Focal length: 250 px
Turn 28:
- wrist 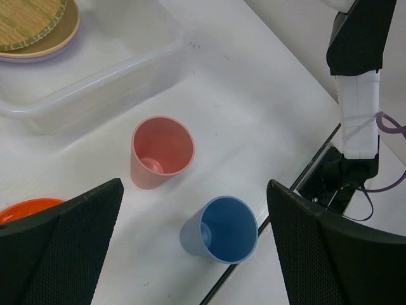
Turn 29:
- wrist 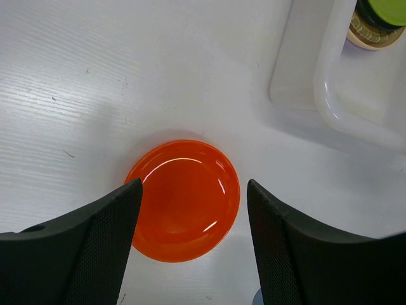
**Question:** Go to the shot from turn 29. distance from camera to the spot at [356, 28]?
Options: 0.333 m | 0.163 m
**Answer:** 0.333 m

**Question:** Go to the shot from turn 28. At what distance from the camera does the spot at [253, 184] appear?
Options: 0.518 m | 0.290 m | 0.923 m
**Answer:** 0.518 m

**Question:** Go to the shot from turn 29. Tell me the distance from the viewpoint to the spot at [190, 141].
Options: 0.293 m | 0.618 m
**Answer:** 0.293 m

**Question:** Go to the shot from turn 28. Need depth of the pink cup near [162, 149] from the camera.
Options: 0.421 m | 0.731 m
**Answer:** 0.421 m

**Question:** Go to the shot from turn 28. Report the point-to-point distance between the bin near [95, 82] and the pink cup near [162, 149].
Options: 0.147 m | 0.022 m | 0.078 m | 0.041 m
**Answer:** 0.147 m

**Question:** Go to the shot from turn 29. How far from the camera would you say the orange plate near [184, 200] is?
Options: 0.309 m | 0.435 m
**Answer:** 0.309 m

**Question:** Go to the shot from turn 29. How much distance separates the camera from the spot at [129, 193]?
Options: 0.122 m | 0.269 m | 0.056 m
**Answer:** 0.122 m

